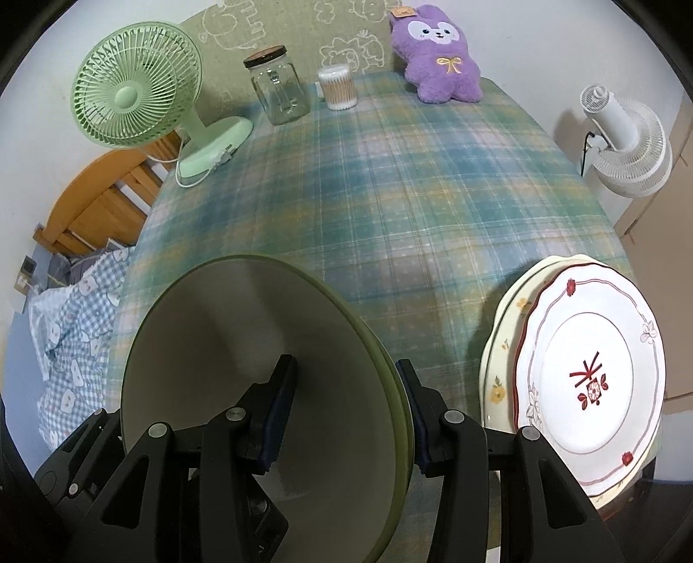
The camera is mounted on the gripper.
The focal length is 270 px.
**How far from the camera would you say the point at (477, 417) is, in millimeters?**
Maybe 171 mm.

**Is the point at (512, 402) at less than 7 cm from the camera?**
no

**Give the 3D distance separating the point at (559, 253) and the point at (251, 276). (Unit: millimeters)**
It's about 278 mm.

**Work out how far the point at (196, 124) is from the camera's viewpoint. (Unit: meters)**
The point at (196, 124) sits about 0.356 m away.

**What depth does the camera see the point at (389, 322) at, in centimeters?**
It's 21.8 cm away.

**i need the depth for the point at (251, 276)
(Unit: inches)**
It's roughly 3.9 in from the lens.

